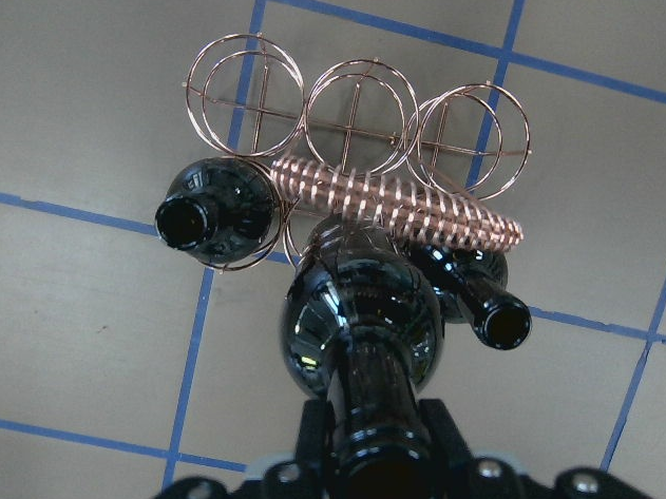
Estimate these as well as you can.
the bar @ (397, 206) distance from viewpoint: 16 cm.
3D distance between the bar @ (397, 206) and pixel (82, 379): 48 cm.
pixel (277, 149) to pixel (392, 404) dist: 36 cm.
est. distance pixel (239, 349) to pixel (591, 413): 40 cm.
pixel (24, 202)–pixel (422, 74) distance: 41 cm.
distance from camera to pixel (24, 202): 48 cm.
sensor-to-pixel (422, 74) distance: 47 cm.
